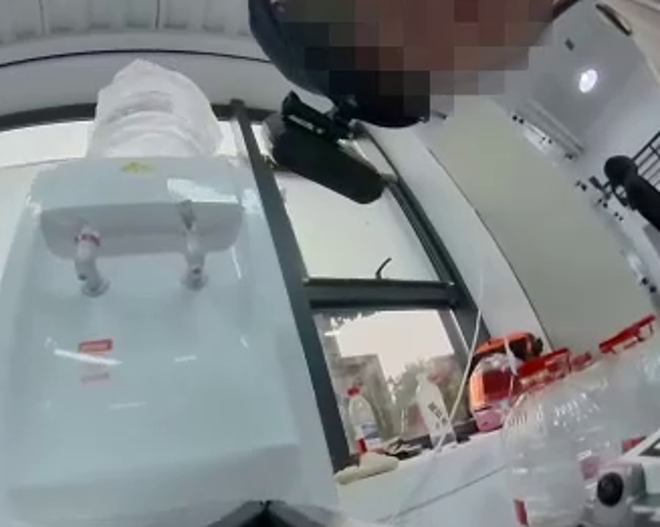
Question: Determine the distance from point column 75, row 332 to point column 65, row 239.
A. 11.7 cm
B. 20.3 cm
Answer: A

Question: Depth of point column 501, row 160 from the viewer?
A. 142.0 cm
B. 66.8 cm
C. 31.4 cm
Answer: A

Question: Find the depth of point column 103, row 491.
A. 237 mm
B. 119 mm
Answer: B

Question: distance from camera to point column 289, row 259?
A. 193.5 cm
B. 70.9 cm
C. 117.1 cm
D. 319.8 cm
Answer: C

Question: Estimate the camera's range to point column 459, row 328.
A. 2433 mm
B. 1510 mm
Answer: B

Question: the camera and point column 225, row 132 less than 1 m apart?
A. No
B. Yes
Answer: A

